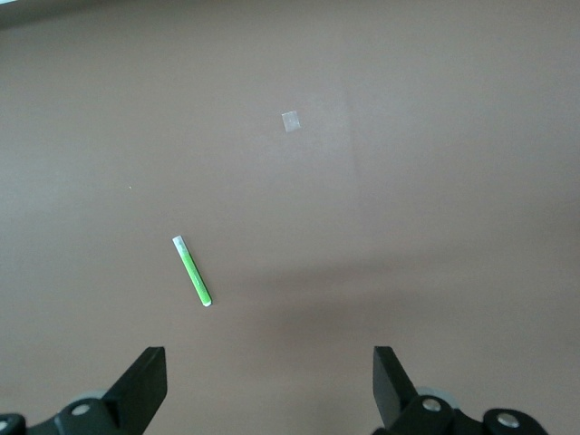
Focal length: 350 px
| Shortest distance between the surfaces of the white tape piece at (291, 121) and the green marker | 0.257 meters |
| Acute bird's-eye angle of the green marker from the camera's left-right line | 64° |
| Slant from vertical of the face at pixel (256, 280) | 90° |
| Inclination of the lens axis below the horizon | 81° |
